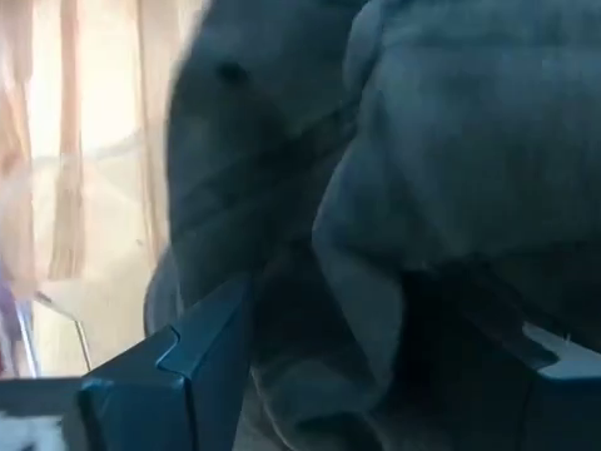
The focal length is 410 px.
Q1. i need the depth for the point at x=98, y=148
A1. About 297 mm.

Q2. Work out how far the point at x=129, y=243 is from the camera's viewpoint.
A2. About 274 mm.

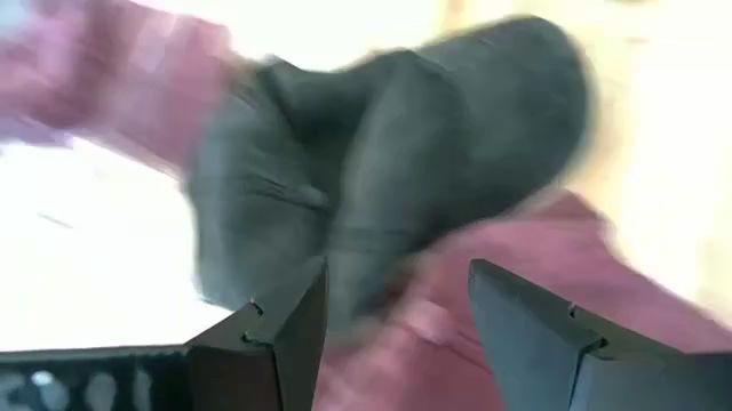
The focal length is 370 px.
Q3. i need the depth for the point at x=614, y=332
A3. About 65 mm.

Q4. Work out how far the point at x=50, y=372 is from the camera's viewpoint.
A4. About 35 mm.

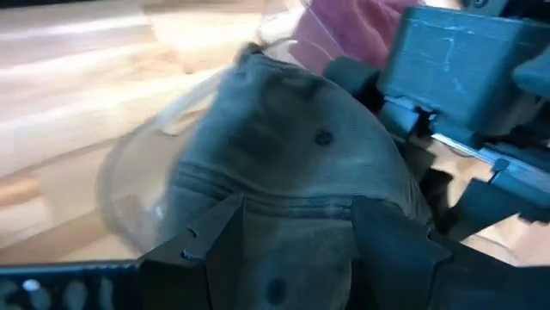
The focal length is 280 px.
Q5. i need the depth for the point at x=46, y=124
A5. About 212 mm.

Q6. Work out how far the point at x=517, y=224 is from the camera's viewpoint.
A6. About 375 mm.

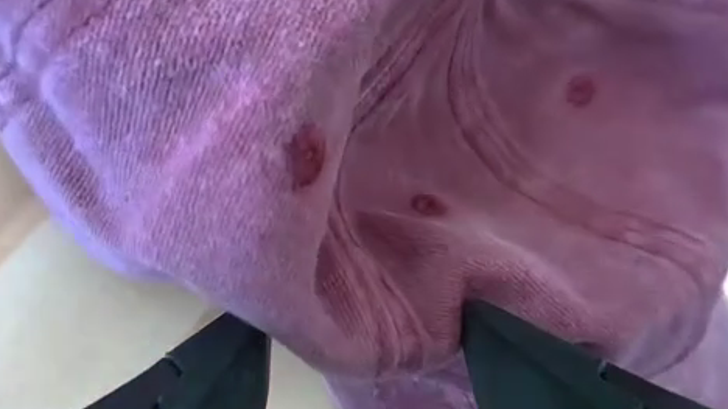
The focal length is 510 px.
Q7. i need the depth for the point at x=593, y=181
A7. About 140 mm.

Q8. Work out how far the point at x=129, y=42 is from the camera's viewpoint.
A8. About 82 mm.

